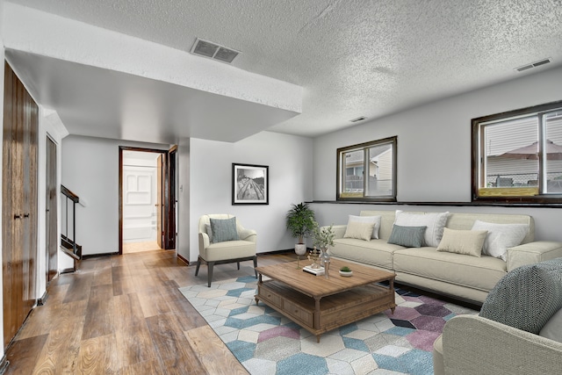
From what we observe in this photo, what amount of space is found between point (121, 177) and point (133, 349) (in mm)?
4343

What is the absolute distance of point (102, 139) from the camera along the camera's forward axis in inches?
218

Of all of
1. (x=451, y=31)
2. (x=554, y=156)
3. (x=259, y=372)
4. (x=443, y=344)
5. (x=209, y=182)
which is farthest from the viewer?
(x=209, y=182)

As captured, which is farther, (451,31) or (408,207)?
(408,207)

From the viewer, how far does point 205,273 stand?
14.0 ft

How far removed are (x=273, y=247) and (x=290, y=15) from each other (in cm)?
460

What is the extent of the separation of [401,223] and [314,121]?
237 centimetres

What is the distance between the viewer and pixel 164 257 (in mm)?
5430

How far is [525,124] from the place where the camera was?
3348 mm

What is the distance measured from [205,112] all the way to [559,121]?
13.3 ft

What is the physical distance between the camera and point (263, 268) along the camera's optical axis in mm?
3012

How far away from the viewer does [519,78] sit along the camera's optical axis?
329cm

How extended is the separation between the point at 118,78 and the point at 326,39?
6.15ft

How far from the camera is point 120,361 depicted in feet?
6.52

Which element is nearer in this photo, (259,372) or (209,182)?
(259,372)

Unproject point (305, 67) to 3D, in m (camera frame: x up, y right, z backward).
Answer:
(1.28, 0.26, -2.98)

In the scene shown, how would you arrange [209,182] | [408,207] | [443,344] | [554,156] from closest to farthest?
[443,344] → [554,156] → [408,207] → [209,182]

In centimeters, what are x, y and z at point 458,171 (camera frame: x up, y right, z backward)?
(22, 244, -384)

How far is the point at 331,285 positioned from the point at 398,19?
2227mm

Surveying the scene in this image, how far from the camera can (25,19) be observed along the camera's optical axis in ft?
6.68

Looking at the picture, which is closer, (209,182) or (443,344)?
(443,344)

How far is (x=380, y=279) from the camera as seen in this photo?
2646mm

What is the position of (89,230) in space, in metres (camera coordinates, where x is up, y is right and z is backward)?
(-0.82, -3.67, -5.36)
